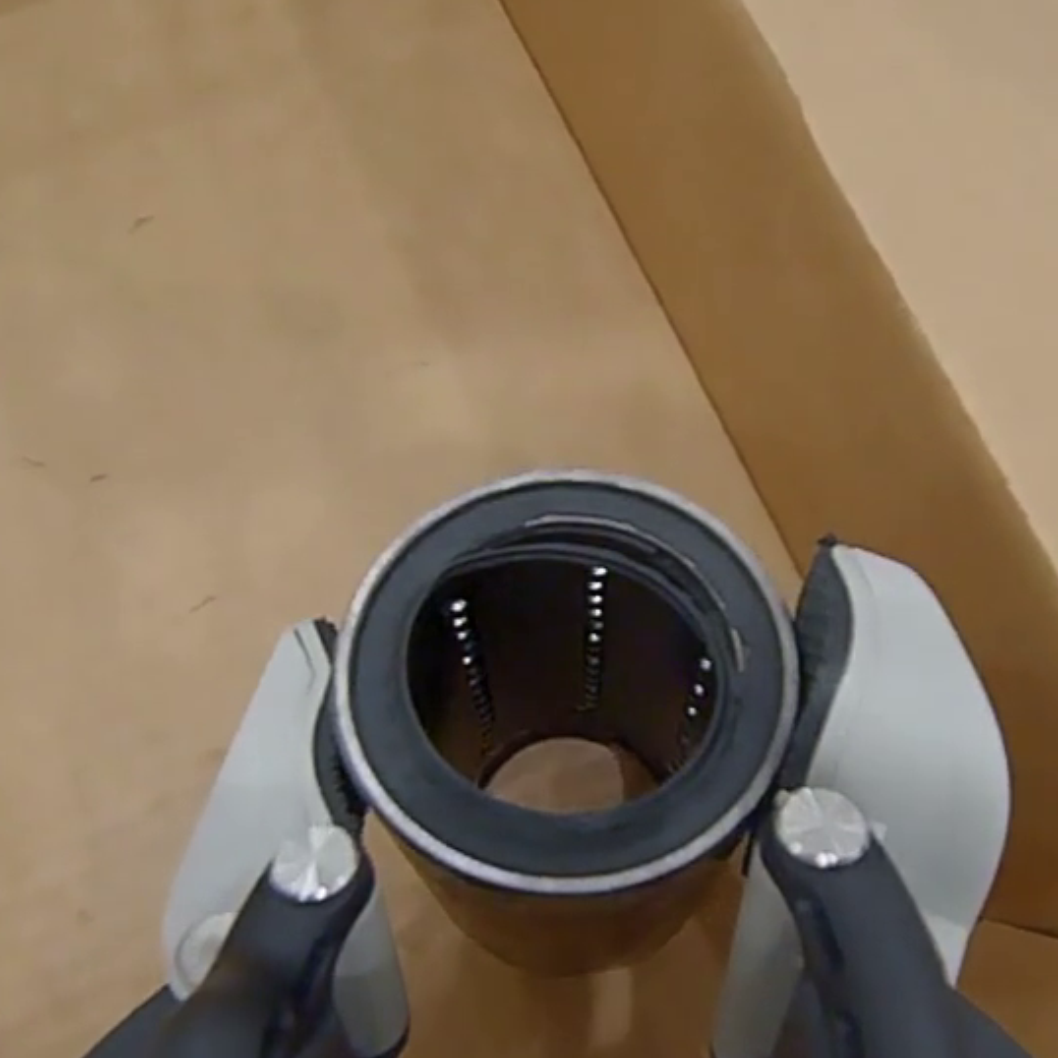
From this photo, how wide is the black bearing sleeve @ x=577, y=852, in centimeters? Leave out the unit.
5.2
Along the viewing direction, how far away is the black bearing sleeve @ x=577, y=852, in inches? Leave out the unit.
3.9
